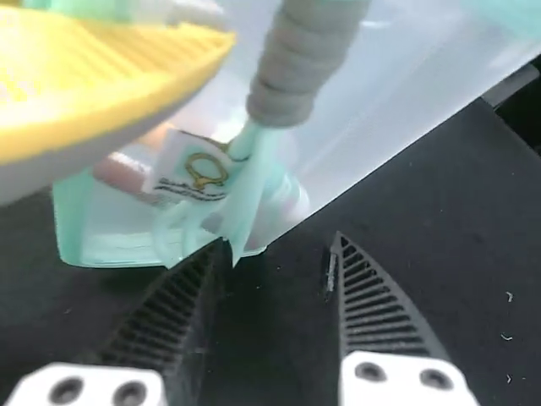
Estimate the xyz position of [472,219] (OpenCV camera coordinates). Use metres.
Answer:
(0.173, 0.019, 0.323)

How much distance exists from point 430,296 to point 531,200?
162mm

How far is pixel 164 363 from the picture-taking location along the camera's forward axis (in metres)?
0.080

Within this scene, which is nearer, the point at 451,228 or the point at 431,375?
the point at 431,375

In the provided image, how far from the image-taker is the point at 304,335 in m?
0.241

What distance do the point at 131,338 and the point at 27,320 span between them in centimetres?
16.5

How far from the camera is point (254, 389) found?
0.220m

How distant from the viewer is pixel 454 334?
0.873ft

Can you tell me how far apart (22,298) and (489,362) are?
0.297 meters

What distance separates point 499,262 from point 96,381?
0.322 metres

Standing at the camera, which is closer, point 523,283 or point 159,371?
point 159,371

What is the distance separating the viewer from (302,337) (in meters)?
0.240

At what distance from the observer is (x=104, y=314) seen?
220 millimetres

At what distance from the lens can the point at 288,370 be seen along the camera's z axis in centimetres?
22.9

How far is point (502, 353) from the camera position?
0.268 metres

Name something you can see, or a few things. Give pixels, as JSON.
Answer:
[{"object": "white label", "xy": [193, 173]}, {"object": "grey ribbed pen grip", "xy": [303, 60]}]

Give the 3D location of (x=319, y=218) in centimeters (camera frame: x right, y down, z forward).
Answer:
(4.0, 1.6, 28.7)

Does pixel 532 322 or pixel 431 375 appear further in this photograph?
pixel 532 322
